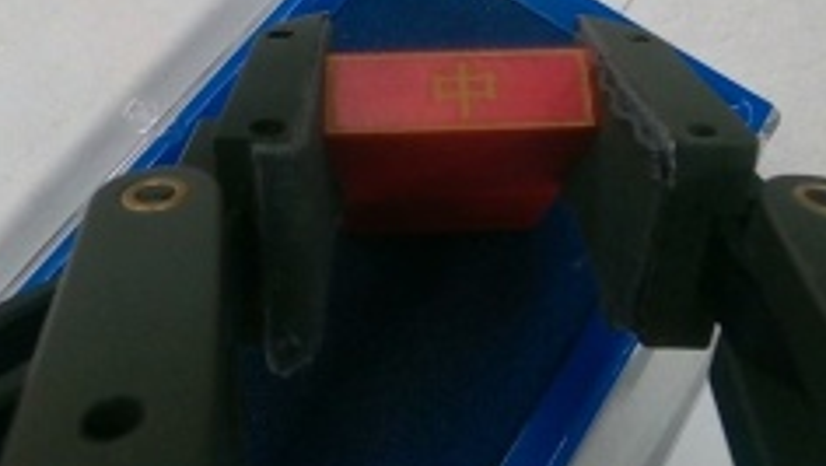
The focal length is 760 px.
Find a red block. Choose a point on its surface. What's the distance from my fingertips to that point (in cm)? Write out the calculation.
Where the fingertips would meet: at (432, 121), depth: about 10.8 cm
Red block: at (456, 127), depth: about 8.0 cm
Ahead = object depth - fingertip depth = 8.0 - 10.8 = -2.8 cm
Right of the fingertips: about 0.1 cm
Down from the fingertips: about 0.2 cm
Straight-line distance = sqrt(ahead^2 + right^2 + down^2) = sqrt((-2.8)^2 + 0.1^2 + 0.2^2) = 2.8 cm
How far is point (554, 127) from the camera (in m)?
0.08
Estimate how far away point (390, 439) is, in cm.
11.2
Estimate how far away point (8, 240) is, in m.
0.14
